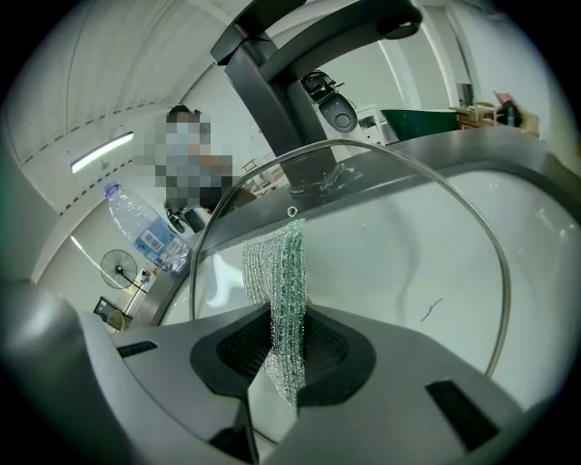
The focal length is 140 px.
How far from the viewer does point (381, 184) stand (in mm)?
97

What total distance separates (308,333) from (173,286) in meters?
0.21

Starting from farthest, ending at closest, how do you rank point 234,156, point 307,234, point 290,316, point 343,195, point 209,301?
point 234,156
point 209,301
point 307,234
point 343,195
point 290,316

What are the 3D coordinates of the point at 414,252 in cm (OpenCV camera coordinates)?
(11.9, 1.4, 10.0)

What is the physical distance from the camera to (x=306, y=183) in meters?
0.13

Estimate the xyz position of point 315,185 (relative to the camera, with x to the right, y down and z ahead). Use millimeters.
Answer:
(28, -50, 129)

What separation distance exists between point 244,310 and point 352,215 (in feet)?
0.38

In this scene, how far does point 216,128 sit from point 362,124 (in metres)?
2.45

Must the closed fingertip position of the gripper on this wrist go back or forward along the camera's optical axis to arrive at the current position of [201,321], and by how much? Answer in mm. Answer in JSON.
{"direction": "back", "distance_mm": 44}

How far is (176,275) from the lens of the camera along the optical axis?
7.46 inches

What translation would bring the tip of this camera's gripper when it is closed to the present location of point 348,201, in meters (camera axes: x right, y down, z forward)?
(0.059, -0.083, 0.002)

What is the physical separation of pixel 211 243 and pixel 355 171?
209 mm

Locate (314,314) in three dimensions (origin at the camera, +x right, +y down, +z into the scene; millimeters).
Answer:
(19, 52, 84)

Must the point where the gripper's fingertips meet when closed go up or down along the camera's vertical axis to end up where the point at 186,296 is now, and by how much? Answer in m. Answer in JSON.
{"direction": "down", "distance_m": 0.041}

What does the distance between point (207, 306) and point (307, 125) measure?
0.26 m

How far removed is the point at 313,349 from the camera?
0.08 meters

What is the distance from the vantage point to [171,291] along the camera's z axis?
0.17 meters

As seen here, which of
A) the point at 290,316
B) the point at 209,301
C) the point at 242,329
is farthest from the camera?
the point at 209,301

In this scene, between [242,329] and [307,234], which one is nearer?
[242,329]

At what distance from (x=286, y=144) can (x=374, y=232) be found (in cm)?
11.4

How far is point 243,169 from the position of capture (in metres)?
2.51

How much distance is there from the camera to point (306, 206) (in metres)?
0.12

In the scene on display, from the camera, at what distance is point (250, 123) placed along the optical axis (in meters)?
1.70

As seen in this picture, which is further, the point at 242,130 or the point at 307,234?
the point at 242,130

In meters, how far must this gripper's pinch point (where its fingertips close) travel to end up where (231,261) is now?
0.10

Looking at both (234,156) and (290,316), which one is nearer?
(290,316)

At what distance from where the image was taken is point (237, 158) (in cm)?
237.1
